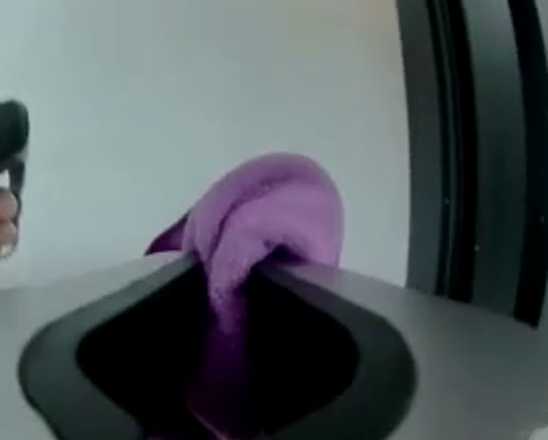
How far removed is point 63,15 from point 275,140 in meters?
0.27

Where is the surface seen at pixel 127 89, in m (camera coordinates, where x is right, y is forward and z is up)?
(-0.137, 0.244, 0.114)

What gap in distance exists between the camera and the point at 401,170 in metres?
0.24

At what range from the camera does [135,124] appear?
0.25 meters

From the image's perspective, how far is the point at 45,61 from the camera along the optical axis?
0.24 metres

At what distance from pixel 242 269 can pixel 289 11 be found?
0.22 metres

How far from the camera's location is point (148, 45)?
23.1cm

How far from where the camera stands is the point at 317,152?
0.806ft

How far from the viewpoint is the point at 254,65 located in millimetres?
230

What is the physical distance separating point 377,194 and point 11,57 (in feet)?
1.39

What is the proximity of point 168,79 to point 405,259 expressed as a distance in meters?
0.26

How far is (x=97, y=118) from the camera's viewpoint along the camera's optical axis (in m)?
0.25

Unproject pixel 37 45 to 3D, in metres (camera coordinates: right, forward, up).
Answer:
(-0.265, 0.236, 0.174)

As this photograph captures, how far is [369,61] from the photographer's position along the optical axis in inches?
8.78

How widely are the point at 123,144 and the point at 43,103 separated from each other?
4.56 inches

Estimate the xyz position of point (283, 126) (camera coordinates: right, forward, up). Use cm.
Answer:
(0.9, 24.3, 7.5)

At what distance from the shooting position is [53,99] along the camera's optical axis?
251 millimetres

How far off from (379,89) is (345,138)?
0.160 ft
